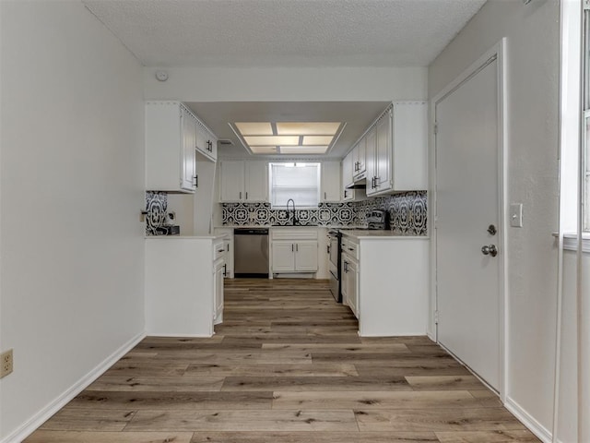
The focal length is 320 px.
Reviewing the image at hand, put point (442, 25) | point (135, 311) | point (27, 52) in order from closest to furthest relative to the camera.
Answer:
point (27, 52) → point (442, 25) → point (135, 311)

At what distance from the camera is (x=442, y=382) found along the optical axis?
211 centimetres

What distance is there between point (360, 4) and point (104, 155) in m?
2.05

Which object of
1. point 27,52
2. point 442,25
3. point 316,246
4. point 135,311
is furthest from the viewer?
point 316,246

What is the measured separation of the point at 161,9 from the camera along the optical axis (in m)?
2.13

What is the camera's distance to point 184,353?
258cm

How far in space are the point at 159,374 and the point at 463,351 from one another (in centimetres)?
220

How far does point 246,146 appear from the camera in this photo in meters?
4.84

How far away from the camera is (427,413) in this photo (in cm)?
179

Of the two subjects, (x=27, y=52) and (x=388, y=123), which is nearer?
(x=27, y=52)

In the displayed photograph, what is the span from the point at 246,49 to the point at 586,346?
2.84 meters

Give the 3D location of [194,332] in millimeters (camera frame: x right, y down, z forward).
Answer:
(-931, 1034, 2969)

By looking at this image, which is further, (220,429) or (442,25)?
(442,25)

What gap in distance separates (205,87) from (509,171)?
254cm

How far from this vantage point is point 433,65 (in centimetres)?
284

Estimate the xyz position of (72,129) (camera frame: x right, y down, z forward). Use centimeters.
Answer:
(-137, -56, 196)

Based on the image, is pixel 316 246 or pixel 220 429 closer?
pixel 220 429

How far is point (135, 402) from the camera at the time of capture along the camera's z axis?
6.22ft

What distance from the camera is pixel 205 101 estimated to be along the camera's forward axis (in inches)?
118

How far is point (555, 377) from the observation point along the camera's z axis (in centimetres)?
145

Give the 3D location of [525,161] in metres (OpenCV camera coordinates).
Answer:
(1.24, -0.32, 1.71)

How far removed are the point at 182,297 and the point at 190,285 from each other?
0.44 ft

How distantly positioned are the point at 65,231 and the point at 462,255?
2.64 meters
